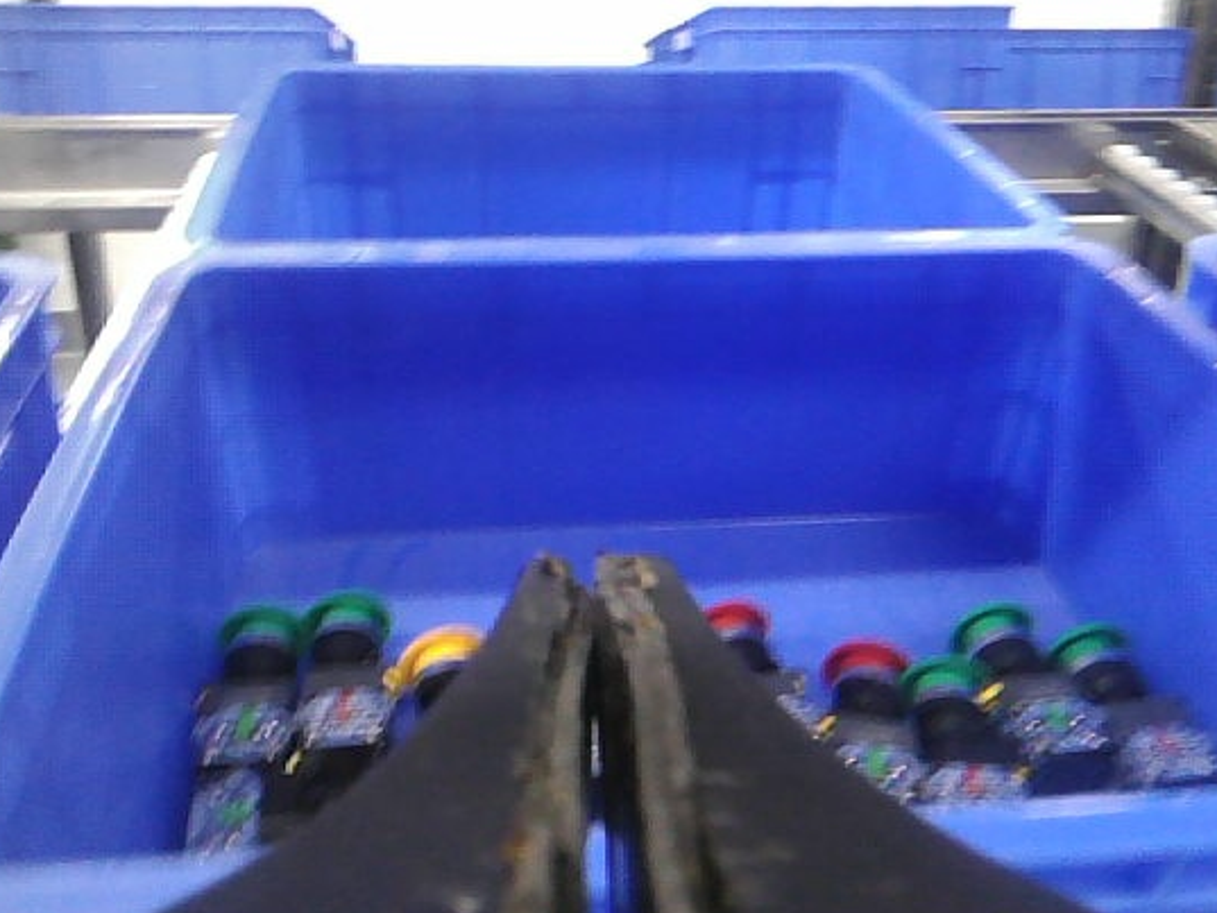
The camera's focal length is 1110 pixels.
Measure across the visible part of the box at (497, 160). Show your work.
Real size: about 42.1 cm
Edges: (220, 160), (993, 160)
Apparent size = 993 - 220 = 773 px
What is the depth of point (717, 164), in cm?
79.9
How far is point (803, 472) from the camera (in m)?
0.565
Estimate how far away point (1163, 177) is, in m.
1.116
